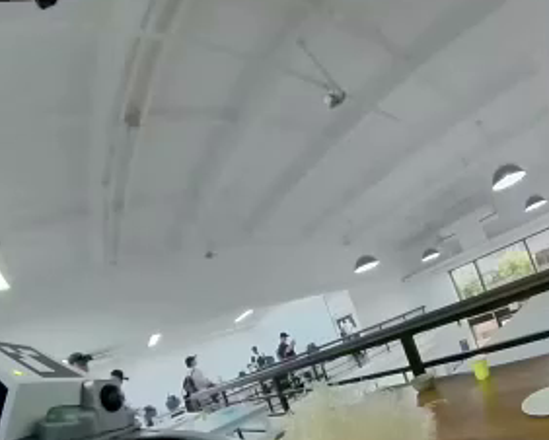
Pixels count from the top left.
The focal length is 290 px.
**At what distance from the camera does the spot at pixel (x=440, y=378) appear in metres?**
0.96 m

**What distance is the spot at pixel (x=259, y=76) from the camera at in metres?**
3.20 m

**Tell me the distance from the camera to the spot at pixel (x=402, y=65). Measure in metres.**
3.35 m

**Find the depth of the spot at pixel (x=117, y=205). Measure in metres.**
3.74 m

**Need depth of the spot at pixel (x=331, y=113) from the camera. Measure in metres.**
3.81 m

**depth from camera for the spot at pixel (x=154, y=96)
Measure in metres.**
3.00 m

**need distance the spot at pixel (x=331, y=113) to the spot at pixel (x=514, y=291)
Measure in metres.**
3.35 m

